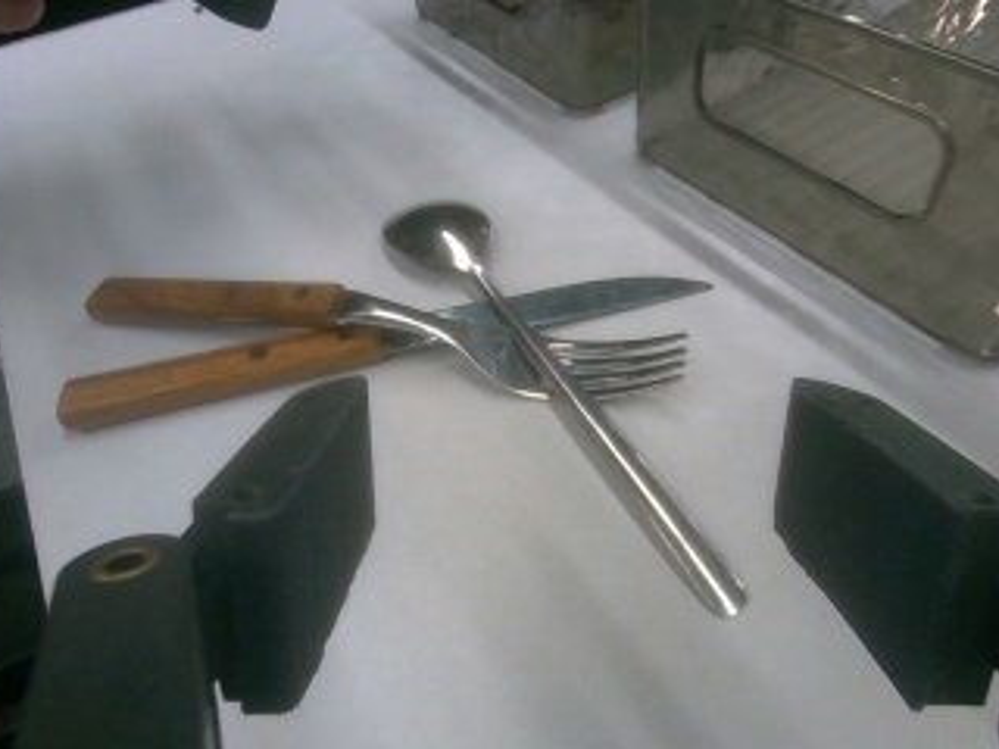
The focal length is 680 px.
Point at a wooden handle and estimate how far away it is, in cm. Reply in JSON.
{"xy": [117, 397], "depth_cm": 19.9}
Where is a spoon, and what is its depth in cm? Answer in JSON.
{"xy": [438, 232], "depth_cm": 24.7}
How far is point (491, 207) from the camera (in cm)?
25.8
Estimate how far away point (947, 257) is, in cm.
18.0
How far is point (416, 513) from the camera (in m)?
0.179
